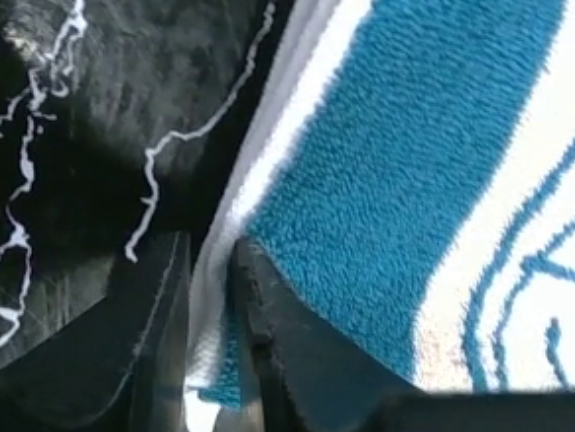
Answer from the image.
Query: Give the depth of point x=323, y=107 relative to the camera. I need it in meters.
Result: Depth: 0.154 m.
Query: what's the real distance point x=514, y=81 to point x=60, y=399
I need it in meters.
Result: approx 0.130 m
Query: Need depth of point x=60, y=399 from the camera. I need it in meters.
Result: It's about 0.071 m away.
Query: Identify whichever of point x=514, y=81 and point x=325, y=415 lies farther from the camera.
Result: It would be point x=514, y=81.
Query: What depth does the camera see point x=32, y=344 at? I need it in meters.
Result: 0.150 m.
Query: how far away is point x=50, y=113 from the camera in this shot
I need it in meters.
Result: It's about 0.136 m away.
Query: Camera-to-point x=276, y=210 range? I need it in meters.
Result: It's 0.158 m away.
